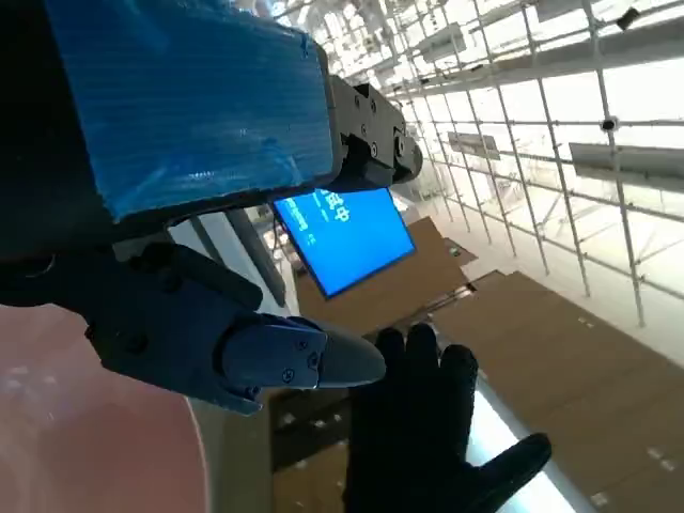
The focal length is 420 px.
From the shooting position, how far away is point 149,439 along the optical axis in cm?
30.1

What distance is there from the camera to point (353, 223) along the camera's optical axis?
52.22 inches

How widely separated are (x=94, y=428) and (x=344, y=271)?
1075 mm

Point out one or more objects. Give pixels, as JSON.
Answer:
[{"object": "glove", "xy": [428, 428]}]

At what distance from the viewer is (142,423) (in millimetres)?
305

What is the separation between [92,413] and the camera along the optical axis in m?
0.298

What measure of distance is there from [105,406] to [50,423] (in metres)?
0.033

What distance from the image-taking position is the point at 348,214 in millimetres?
1317

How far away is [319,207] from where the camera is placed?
4.230ft

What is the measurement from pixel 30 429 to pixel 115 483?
0.216ft

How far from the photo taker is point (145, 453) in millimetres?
296

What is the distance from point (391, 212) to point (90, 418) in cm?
114.2

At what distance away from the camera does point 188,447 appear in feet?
1.002

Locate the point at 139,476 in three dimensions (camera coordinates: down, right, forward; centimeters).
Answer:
(15.0, -13.9, 28.7)

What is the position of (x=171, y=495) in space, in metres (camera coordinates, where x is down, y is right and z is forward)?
(0.160, -0.114, 0.280)
